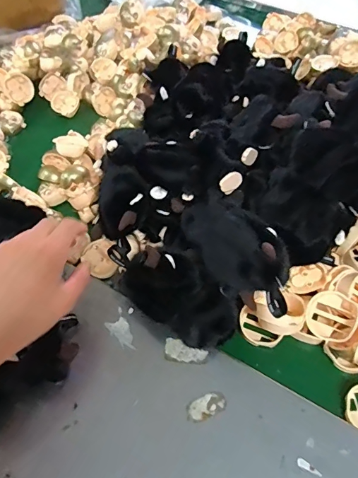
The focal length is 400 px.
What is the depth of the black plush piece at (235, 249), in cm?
41.4
